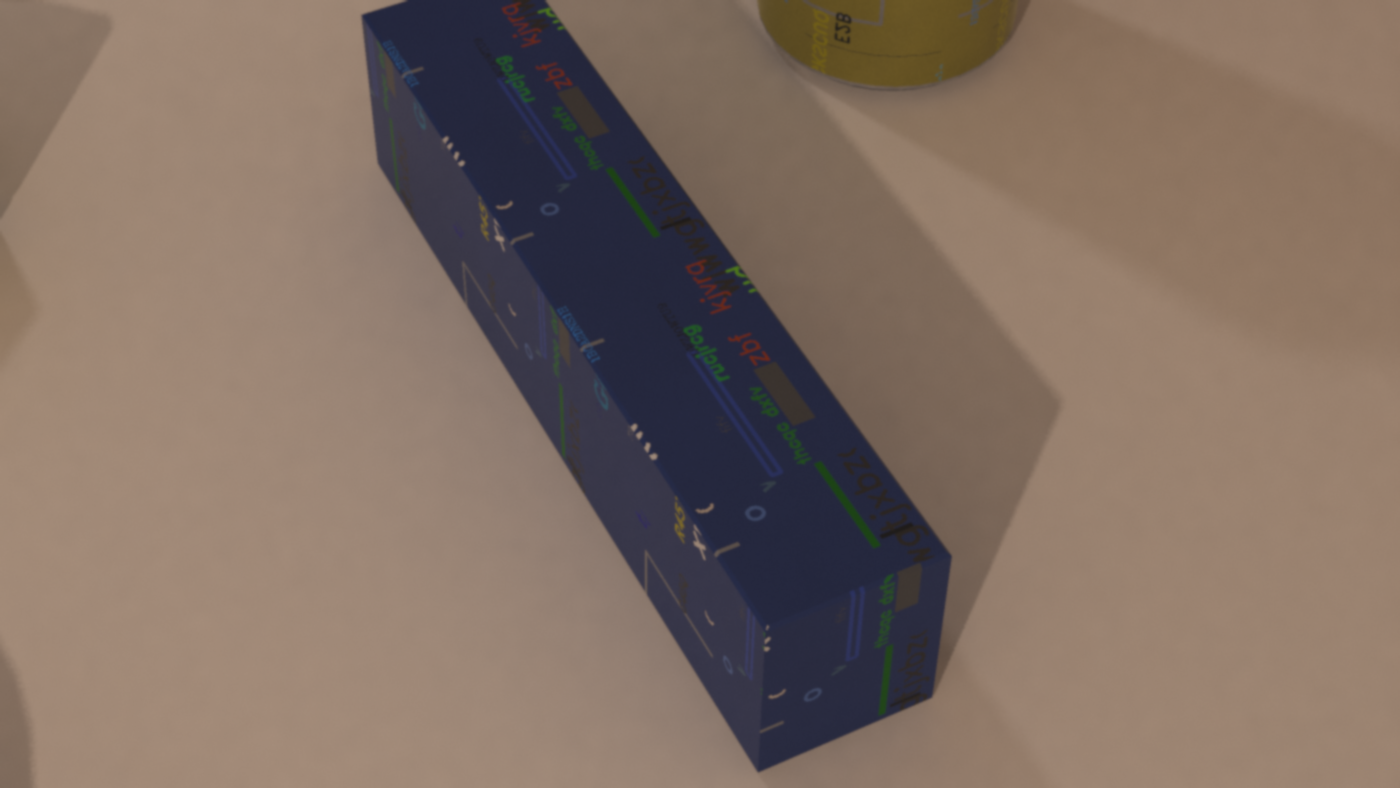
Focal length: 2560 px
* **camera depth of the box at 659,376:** 50.9 cm
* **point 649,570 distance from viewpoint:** 52.3 cm
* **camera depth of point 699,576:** 49.3 cm
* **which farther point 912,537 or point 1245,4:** point 1245,4
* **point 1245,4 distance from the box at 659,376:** 23.5 cm
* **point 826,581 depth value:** 47.5 cm
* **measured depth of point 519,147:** 55.3 cm
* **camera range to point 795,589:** 47.4 cm
